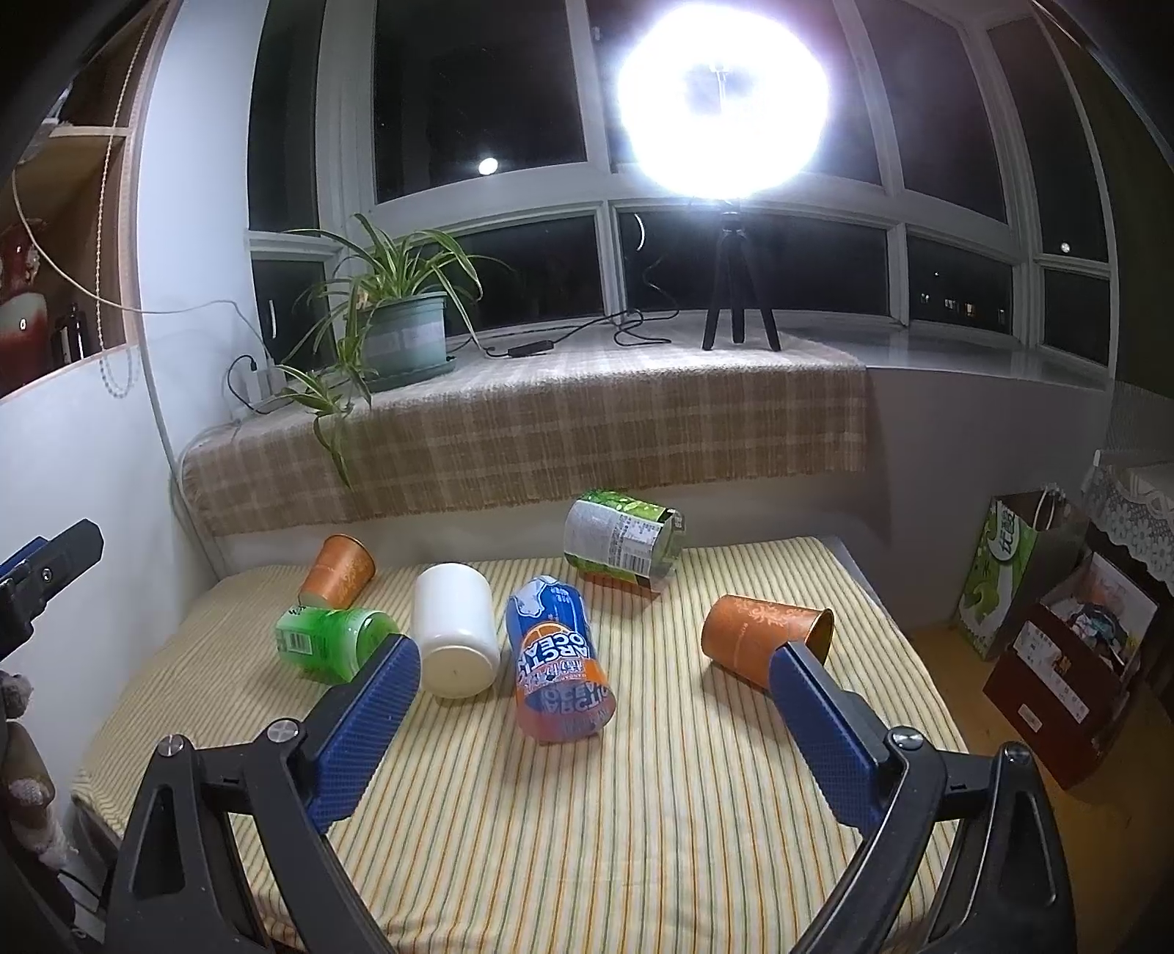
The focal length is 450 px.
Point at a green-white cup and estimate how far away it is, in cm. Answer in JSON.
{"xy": [624, 539], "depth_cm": 40.0}
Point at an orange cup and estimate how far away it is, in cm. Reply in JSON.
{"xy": [338, 572], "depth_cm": 42.6}
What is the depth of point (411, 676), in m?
0.10
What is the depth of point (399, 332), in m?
0.52
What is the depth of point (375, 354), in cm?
52.7
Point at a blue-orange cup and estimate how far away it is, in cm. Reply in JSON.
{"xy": [562, 661], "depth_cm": 27.6}
